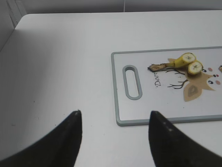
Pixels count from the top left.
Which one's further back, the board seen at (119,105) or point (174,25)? point (174,25)
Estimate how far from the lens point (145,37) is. 55.4 cm
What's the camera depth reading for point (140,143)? 33.7 cm
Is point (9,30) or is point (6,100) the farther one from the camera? point (9,30)
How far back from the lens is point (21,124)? 37.0 cm
